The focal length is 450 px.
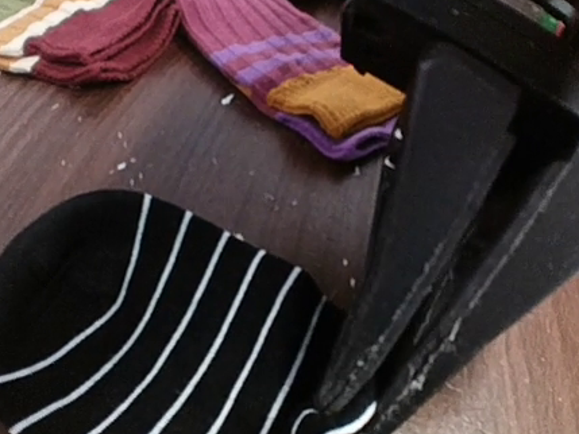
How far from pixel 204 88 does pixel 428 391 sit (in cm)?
15.8

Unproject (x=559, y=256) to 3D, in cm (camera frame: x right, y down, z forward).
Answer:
(5.0, 0.7, 7.4)

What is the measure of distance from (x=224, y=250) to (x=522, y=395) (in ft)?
0.357

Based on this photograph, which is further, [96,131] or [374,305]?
[96,131]

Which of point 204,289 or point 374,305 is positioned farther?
point 204,289

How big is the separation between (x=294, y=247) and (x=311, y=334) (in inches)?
1.42

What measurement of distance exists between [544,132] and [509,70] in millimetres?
16

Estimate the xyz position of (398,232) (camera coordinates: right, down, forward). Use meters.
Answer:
(0.020, 0.003, 0.082)

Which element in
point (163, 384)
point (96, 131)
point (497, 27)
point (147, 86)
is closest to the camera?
point (497, 27)

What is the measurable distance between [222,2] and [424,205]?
191mm

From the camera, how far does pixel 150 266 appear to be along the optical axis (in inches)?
4.78

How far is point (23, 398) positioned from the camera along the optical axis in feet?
0.295

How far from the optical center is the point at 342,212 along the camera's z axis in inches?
6.50

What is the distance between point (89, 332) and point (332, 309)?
67mm

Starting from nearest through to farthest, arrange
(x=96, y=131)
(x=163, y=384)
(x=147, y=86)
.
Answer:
(x=163, y=384)
(x=96, y=131)
(x=147, y=86)

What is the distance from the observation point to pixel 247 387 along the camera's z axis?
107 millimetres

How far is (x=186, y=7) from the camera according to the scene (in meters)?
0.208

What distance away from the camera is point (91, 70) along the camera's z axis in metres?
0.165

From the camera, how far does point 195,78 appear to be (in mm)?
198

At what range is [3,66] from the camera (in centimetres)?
16.8

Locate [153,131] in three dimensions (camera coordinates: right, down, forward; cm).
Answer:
(-5.3, -3.3, 16.8)

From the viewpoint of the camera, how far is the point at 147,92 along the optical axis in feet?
0.602
